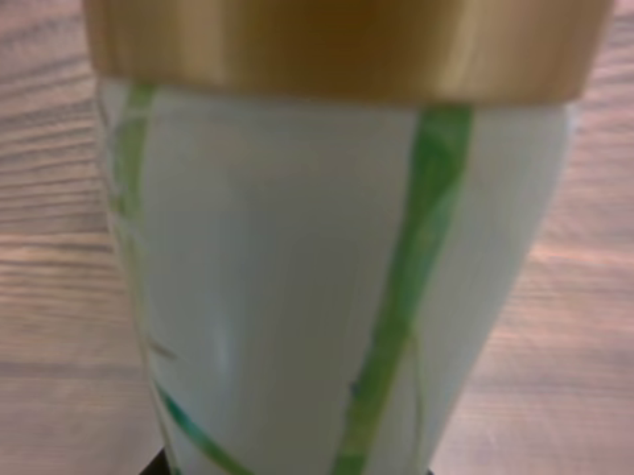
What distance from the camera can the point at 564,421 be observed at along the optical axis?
0.789 ft

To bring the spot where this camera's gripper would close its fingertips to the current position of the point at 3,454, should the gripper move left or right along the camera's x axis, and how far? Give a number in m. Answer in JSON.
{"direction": "left", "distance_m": 0.176}

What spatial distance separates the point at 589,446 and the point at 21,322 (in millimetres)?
311

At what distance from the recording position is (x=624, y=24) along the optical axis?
173mm

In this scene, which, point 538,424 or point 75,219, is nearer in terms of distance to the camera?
point 75,219

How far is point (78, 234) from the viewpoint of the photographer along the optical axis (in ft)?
0.623

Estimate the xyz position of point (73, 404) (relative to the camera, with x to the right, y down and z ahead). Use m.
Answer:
(-0.135, 0.092, 0.224)

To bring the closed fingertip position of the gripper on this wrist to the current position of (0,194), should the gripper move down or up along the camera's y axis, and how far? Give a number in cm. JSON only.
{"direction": "up", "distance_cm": 5.4}

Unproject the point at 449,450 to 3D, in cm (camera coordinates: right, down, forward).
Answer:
(7.3, 11.9, 24.5)

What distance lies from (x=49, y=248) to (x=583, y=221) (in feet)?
0.803

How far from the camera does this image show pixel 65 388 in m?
0.220

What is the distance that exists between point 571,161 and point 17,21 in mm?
233

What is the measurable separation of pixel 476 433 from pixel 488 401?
2.2 cm

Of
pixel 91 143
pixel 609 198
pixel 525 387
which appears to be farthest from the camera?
pixel 525 387

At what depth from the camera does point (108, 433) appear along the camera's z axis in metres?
0.232

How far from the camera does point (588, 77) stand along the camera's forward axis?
17.8 centimetres

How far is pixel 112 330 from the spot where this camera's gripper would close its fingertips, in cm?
14.9

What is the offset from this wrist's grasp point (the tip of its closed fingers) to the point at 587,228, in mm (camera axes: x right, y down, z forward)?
(130, -38, 107)

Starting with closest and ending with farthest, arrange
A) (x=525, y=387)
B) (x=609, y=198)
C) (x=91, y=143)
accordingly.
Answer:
(x=91, y=143) → (x=609, y=198) → (x=525, y=387)

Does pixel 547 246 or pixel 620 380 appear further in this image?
pixel 620 380

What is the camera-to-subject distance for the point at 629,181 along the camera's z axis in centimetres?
19.5

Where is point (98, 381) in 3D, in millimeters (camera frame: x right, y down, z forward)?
(-118, 78, 220)

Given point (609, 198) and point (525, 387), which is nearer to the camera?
point (609, 198)

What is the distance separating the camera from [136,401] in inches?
8.85

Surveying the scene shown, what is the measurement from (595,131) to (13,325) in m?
0.284

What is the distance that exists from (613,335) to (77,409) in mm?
282

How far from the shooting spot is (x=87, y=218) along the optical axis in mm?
188
